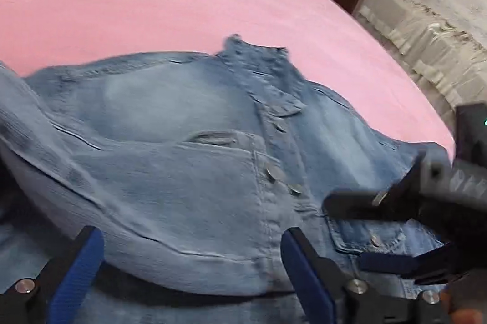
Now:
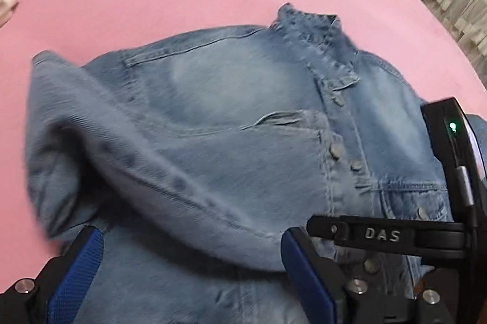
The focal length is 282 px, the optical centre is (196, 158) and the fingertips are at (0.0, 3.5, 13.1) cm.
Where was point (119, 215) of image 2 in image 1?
[24, 219]
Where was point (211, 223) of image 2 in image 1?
[119, 232]
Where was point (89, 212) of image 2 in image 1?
out of view
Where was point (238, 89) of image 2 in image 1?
[172, 109]
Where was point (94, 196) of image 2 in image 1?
[0, 197]
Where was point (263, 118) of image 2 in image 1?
[193, 136]
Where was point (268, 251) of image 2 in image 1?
[187, 268]
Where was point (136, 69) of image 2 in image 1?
[71, 84]
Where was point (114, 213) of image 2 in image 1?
[19, 217]
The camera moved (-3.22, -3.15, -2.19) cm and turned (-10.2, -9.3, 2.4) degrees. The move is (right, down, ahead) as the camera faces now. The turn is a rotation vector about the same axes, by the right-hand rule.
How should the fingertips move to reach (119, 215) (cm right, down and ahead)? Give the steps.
In image 1: (24, 219)
Lens distortion: too large to triangulate
Depth ≈ 24.5 cm
Right of the camera ≈ -7.0 cm
Down from the camera ≈ 5.2 cm
Offset = (right, down, depth) − fingertips = (-7.0, 5.2, 24.5) − (0.0, 3.5, 13.1) = (-7.0, 1.7, 11.4) cm
Is that point where the fingertips would close? no
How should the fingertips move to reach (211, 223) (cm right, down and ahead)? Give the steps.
In image 1: (119, 232)
Lens distortion: too large to triangulate
Depth ≈ 20.7 cm
Right of the camera = (x − centre x) × depth ÷ focal length = (211 − 196) × 20.7 ÷ 282 = 1.1 cm
Down from the camera = (y − centre y) × depth ÷ focal length = (223 − 158) × 20.7 ÷ 282 = 4.8 cm
Offset = (right, down, depth) − fingertips = (1.1, 4.8, 20.7) − (0.0, 3.5, 13.1) = (1.1, 1.3, 7.6) cm
Is that point where the fingertips would close? no
